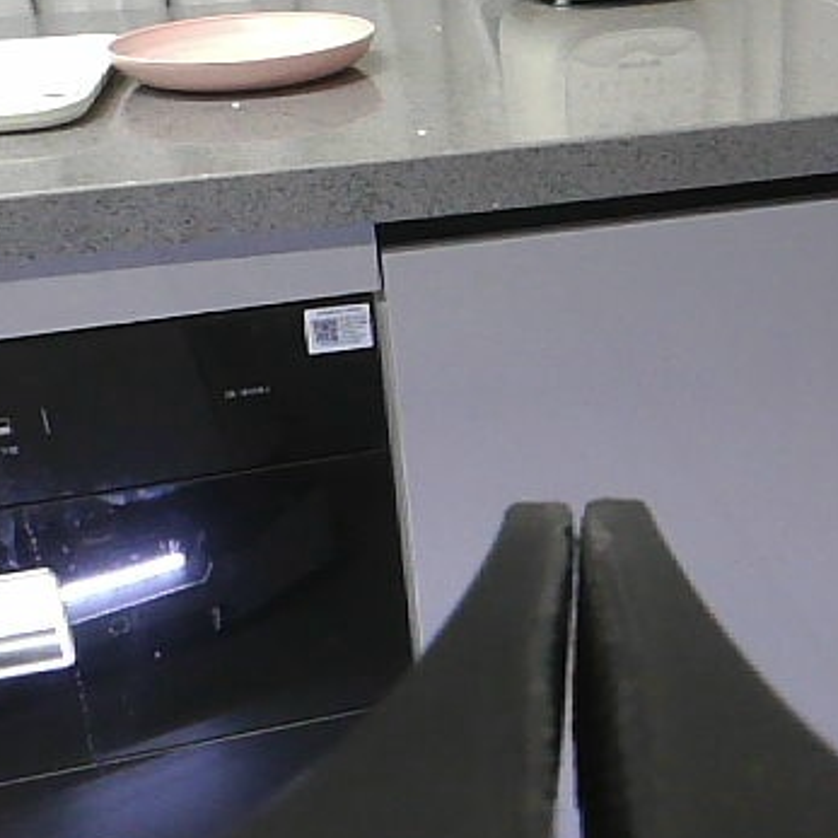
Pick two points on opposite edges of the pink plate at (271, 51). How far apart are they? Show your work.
Real size: about 19.1 cm
Edges: (109, 51), (363, 51)
Size in the image = 363 - 109 = 254 px
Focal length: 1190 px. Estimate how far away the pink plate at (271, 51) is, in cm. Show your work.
Distance = focal length * real size / size in the image = 1190 * 19.1 / 254 = 89.5 cm
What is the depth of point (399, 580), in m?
0.843
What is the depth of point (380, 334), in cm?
76.9
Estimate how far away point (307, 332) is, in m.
0.763
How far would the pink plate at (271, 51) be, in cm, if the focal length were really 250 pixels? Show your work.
Distance = focal length * real size / size in the image = 250 * 19.1 / 254 = 18.8 cm
